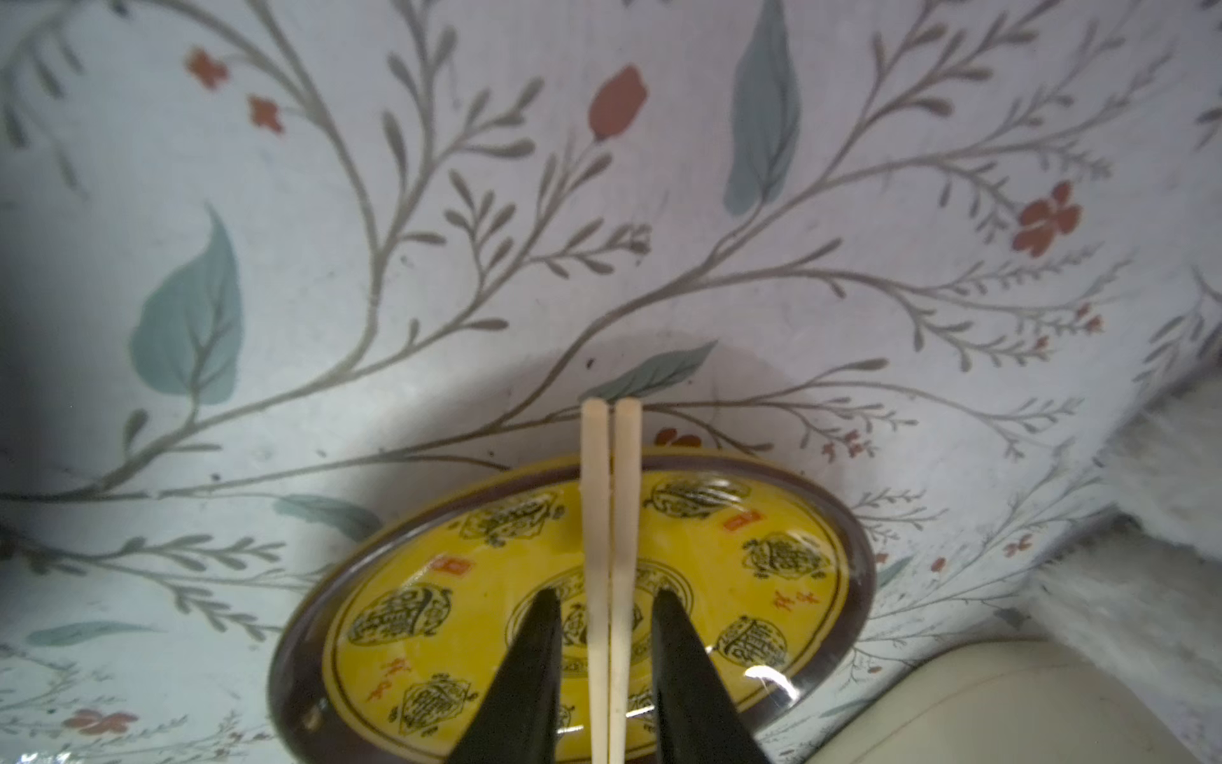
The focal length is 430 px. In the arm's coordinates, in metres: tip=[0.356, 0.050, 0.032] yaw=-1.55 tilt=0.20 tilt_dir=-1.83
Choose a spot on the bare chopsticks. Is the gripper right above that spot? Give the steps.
Bare chopsticks: at (627, 516)
Where the gripper would land: (608, 615)
Offset right in the image ≈ 0.005 m
Offset up in the image ≈ 0.025 m
Image right, in the arm's axes = (cos(yaw), sin(yaw)) = (cos(-1.55), sin(-1.55)) = (0.021, -1.000)
Image up, in the arm's axes = (-sin(yaw), cos(yaw)) = (1.000, 0.021)
Move = offset right * image right + offset up * image up = 0.005 * (0.021, -1.000) + 0.025 * (1.000, 0.021) = (0.025, -0.004) m
Goal = tip + move = (0.356, 0.050) + (0.025, -0.004) = (0.381, 0.046) m
Distance to move = sqrt(0.025^2 + (-0.004)^2) = 0.025 m
Lined up (within 0.02 m)? 0.025 >= 0.02, so no
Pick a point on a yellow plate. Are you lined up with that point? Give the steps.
Yellow plate: at (780, 528)
Where the gripper would land: (608, 615)
Offset right in the image ≈ 0.048 m
Offset up in the image ≈ 0.003 m
Image right, in the arm's axes = (cos(yaw), sin(yaw)) = (cos(-1.55), sin(-1.55)) = (0.021, -1.000)
Image up, in the arm's axes = (-sin(yaw), cos(yaw)) = (1.000, 0.021)
Move = offset right * image right + offset up * image up = 0.048 * (0.021, -1.000) + 0.003 * (1.000, 0.021) = (0.004, -0.048) m
Goal = tip + move = (0.356, 0.050) + (0.004, -0.048) = (0.360, 0.002) m
Distance to move = sqrt(0.004^2 + (-0.048)^2) = 0.048 m
Lined up (within 0.02 m)? 0.048 >= 0.02, so no
